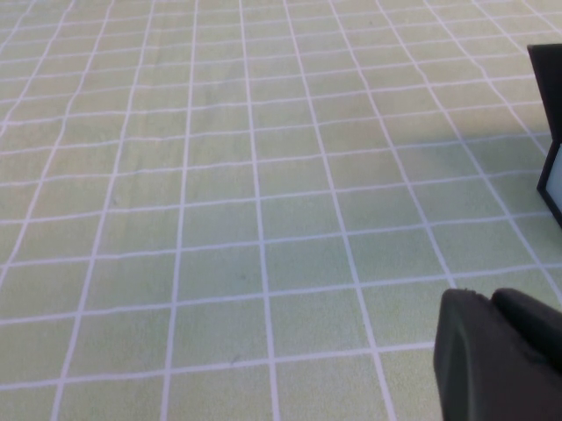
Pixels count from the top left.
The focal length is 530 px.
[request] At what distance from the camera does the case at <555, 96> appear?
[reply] Roughly 28.4 centimeters
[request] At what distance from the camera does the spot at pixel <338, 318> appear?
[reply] Roughly 26.5 centimeters
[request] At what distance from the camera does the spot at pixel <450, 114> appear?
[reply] Roughly 39.4 centimeters
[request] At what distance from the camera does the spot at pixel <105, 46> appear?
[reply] Roughly 51.4 centimeters
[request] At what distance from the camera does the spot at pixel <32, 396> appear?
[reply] Roughly 24.3 centimeters
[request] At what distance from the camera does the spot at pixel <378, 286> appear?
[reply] Roughly 27.9 centimeters
